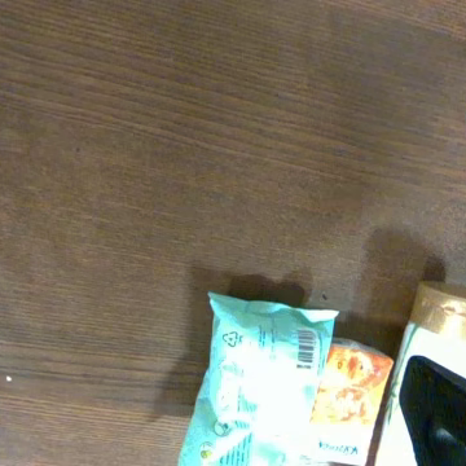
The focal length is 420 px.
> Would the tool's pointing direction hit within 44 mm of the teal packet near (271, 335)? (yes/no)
no
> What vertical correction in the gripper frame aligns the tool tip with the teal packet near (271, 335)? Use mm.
You'd move 91 mm down.
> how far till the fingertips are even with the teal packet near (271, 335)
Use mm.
Roughly 125 mm ahead of the tips.
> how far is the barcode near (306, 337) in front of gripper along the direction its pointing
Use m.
0.129 m along the approach axis.
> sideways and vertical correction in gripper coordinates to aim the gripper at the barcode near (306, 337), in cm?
You'd move 6.6 cm right and 9.5 cm down.
